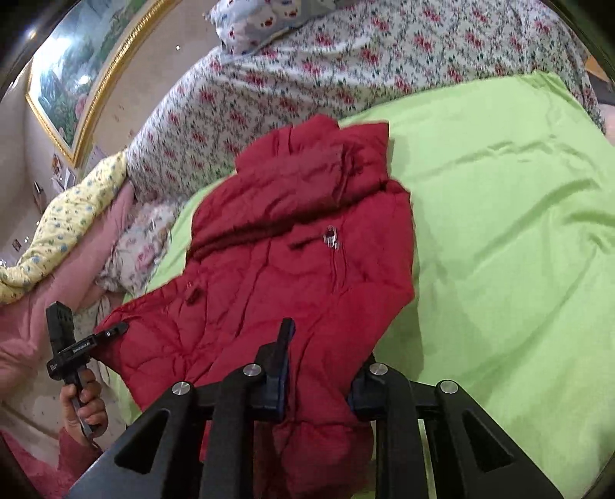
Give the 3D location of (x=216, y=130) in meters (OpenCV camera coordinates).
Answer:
(-0.274, -0.382, 0.566)

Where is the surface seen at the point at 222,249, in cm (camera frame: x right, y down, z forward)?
(-16.8, -2.5, 42.3)

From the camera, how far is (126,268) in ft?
2.07

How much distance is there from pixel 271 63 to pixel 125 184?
0.74 meters

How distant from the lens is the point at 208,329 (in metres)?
0.30

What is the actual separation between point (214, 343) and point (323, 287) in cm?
16.1

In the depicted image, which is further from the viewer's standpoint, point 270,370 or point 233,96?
point 233,96

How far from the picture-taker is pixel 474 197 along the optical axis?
0.736 ft

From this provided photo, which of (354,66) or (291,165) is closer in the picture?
(291,165)

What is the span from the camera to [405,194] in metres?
0.27

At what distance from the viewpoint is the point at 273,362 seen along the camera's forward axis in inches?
3.37

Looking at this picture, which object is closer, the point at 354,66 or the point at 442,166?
the point at 442,166

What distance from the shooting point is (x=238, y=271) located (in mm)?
364

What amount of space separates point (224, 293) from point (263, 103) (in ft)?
1.60

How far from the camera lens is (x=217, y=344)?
271 millimetres

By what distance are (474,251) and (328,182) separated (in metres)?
0.21

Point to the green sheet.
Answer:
(519,230)

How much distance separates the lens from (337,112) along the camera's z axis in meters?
0.51
